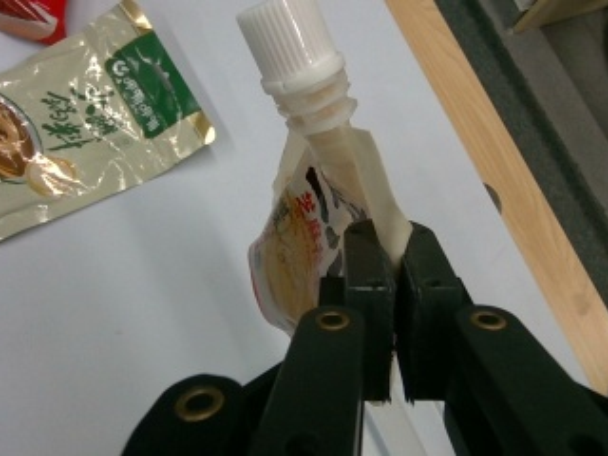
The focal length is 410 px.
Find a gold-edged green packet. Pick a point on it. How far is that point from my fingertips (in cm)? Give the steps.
Where the fingertips would meet: at (381, 251), depth ≈ 11.2 cm
Gold-edged green packet: at (73, 126), depth ≈ 30.3 cm
Forward = object depth − fingertip depth = 30.3 − 11.2 = 19.1 cm
Right of the fingertips ≈ -21.3 cm
Down from the fingertips ≈ -8.2 cm
Total distance = √(forward² + right² + down²) = √(19.1² + (-21.3)² + (-8.2)²) = 29.8 cm
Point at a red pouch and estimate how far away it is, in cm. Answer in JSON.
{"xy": [29, 19], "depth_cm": 30.4}
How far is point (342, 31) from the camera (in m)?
0.420
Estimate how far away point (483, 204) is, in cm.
41.6
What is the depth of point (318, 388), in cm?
5.5
